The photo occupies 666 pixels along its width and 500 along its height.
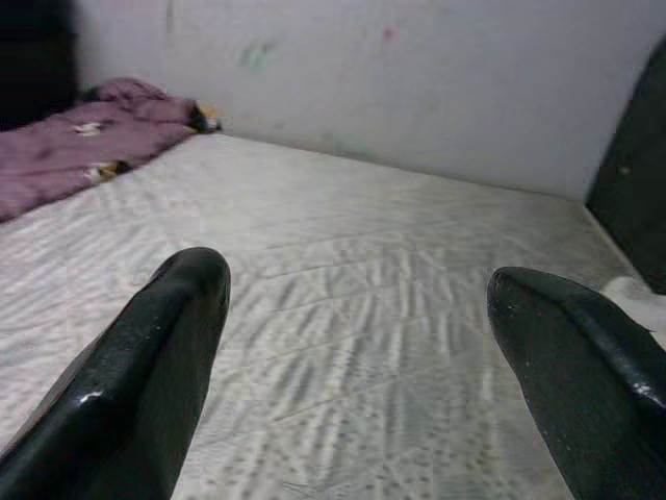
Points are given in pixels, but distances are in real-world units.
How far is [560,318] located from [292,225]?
2.928 feet

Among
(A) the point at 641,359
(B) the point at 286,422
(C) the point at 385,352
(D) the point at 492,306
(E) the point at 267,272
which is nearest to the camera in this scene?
(A) the point at 641,359

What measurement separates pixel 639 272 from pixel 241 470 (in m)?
0.93

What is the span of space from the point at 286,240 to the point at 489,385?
1.594 feet

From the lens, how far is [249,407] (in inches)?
20.56

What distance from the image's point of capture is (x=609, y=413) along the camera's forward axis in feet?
0.21

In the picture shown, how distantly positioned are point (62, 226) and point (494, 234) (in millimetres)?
963

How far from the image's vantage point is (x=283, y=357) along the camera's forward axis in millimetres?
602

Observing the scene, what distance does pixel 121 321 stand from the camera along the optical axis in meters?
0.07

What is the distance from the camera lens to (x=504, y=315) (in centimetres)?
9.8

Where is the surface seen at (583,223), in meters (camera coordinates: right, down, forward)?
(0.684, -0.072, 1.157)

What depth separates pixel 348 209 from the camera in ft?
3.49

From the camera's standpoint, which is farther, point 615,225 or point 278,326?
point 615,225

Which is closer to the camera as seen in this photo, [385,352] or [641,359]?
[641,359]

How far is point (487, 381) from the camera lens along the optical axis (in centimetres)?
61.4

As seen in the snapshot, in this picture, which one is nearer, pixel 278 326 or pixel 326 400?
pixel 326 400

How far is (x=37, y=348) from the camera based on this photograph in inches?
22.38

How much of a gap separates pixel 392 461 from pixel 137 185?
2.923 ft

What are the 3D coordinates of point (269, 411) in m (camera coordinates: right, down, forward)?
(-0.082, 0.201, 0.521)

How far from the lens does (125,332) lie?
2.54 inches

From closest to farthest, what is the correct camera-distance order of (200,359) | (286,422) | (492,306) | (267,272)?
1. (200,359)
2. (492,306)
3. (286,422)
4. (267,272)

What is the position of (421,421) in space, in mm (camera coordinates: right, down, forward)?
(111, 220, 538)

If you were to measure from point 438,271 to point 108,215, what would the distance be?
2.331 ft
